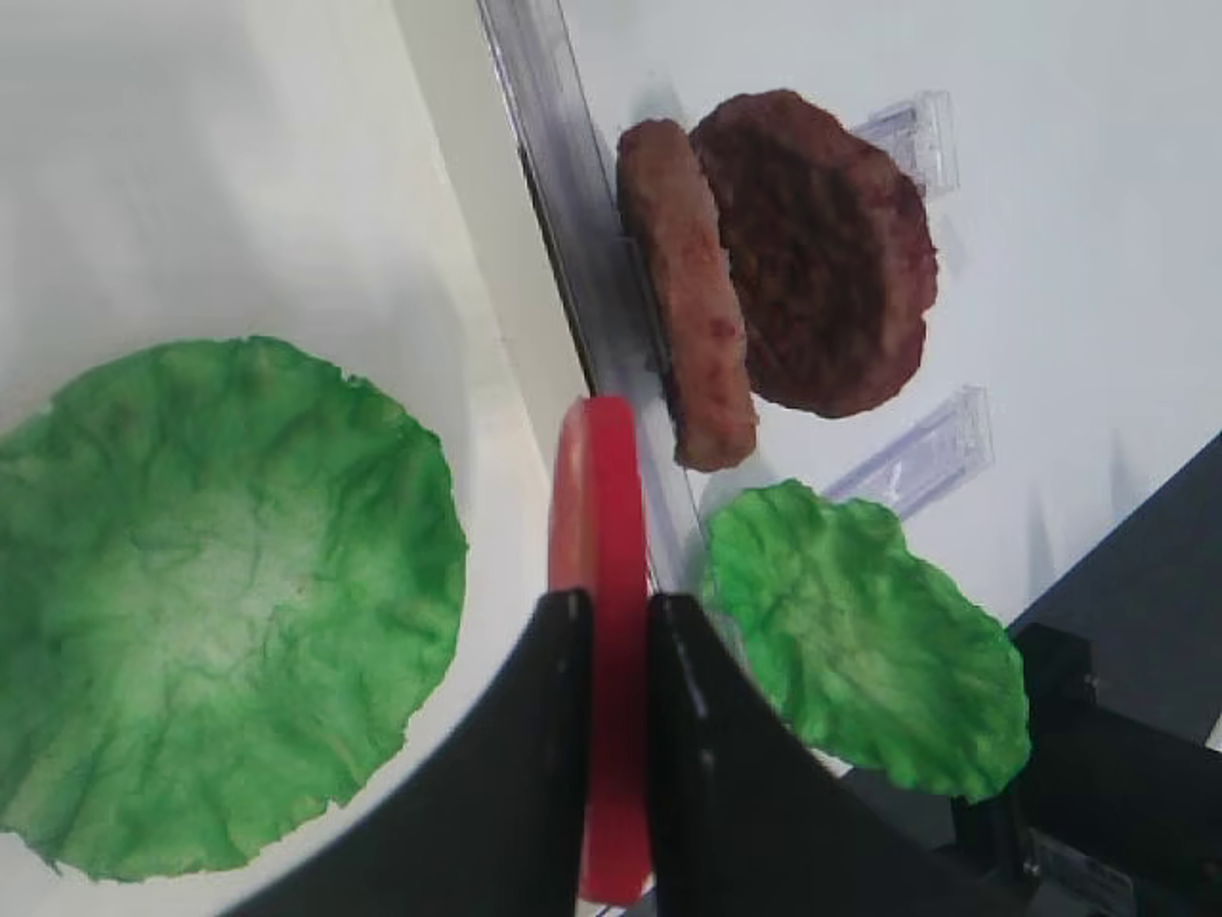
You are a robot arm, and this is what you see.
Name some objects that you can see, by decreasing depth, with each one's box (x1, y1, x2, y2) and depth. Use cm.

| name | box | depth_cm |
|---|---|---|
| clear plastic holder | [823, 386, 993, 520] | 39.8 |
| clear plastic holder | [853, 92, 959, 199] | 35.6 |
| green lettuce leaf | [705, 481, 1029, 800] | 29.7 |
| brown meat patty | [691, 90, 938, 416] | 23.0 |
| green lettuce leaf | [0, 338, 466, 881] | 20.7 |
| brown meat patty | [619, 120, 758, 472] | 20.0 |

